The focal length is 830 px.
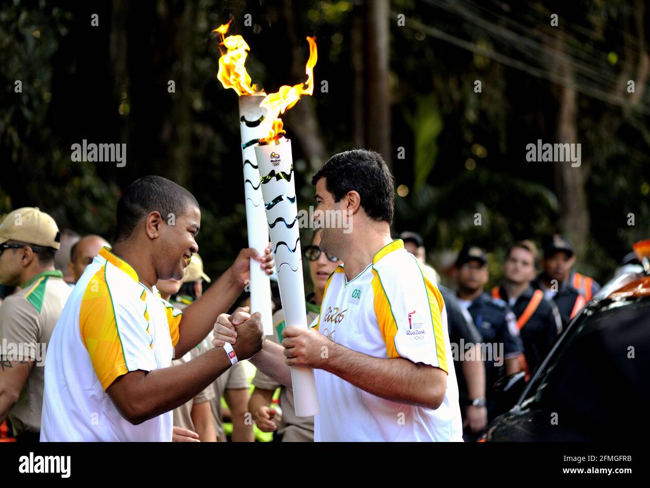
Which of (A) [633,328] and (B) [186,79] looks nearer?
(A) [633,328]

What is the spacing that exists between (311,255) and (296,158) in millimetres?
7839

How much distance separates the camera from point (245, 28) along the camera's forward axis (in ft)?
28.8

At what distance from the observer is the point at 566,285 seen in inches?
320

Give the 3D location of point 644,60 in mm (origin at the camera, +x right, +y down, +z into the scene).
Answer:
(6430, -3704, 16748)

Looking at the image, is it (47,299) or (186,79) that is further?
(186,79)

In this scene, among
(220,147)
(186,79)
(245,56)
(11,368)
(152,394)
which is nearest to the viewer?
(152,394)

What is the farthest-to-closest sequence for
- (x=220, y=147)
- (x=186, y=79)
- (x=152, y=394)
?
(x=220, y=147), (x=186, y=79), (x=152, y=394)

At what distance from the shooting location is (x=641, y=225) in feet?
54.1

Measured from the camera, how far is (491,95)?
16077 mm

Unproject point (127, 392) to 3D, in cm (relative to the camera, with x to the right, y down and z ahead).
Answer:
(-68, 51, 286)

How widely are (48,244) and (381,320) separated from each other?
8.57 feet

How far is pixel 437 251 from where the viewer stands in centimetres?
1416

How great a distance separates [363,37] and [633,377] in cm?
850

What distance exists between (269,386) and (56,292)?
4.38 ft

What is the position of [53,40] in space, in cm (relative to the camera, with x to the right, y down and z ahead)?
(-259, -194, 794)

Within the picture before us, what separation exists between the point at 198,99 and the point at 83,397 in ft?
32.3

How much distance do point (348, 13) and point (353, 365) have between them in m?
12.8

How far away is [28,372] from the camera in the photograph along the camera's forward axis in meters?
4.33

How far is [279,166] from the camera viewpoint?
10.0ft

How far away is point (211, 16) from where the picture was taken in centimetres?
1166

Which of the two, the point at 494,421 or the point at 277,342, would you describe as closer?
the point at 494,421
